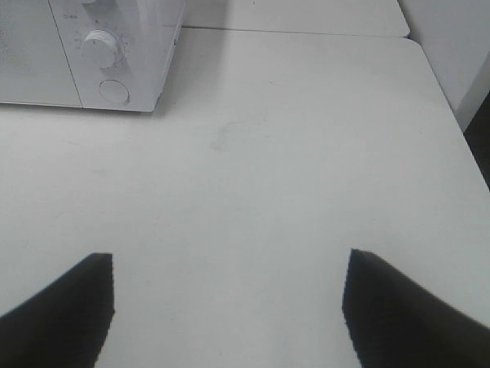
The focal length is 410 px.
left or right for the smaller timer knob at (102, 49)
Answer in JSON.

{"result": "left"}

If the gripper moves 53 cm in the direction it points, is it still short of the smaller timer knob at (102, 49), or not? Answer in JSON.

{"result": false}

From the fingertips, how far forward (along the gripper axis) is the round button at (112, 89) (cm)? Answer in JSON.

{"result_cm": 40.4}

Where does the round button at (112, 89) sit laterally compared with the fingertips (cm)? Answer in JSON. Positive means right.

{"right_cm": -13.4}

